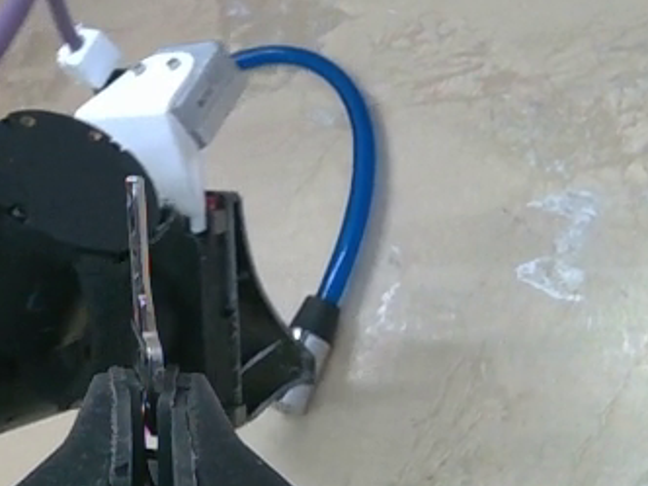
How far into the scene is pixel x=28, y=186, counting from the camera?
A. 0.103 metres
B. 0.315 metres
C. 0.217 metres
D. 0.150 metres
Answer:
C
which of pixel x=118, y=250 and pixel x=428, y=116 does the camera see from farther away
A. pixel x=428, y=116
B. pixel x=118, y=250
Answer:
A
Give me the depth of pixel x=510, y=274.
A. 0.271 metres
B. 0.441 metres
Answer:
B
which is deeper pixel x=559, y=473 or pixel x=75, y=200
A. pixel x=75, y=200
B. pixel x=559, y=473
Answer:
B
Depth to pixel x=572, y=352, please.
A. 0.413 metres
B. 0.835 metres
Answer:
A
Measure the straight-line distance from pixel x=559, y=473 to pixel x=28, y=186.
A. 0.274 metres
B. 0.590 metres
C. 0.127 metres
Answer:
A
